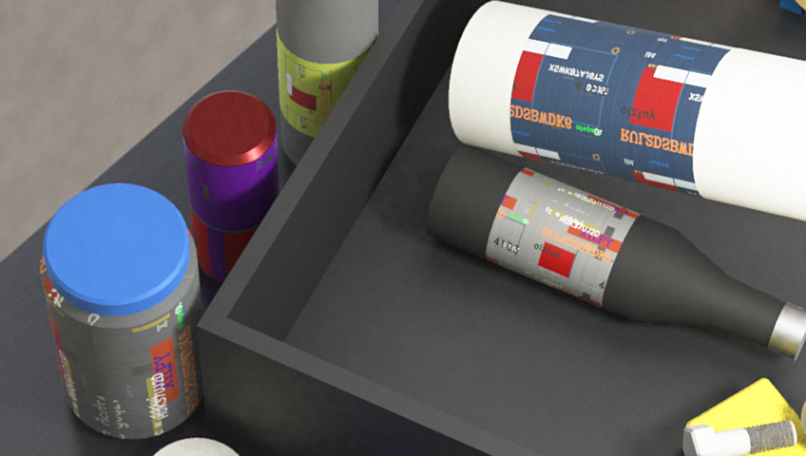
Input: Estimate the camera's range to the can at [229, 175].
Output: 1.36 m
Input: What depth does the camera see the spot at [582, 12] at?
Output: 1.58 m
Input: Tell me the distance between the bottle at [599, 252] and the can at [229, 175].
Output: 0.22 m
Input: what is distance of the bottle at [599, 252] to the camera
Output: 1.41 m
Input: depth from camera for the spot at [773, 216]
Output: 1.50 m
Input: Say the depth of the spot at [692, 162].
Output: 1.36 m
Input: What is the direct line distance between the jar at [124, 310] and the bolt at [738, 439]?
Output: 0.35 m
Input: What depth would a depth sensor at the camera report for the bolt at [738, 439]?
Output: 1.35 m
